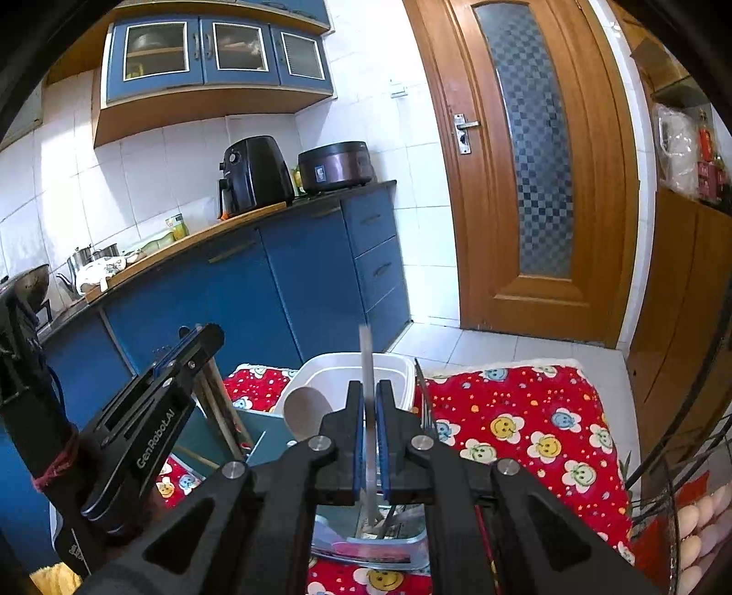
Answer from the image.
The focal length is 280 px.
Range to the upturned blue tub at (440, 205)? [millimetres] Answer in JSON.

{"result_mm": null}

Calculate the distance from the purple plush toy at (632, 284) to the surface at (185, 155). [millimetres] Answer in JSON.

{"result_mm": null}

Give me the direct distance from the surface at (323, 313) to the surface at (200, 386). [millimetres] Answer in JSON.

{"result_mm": 800}

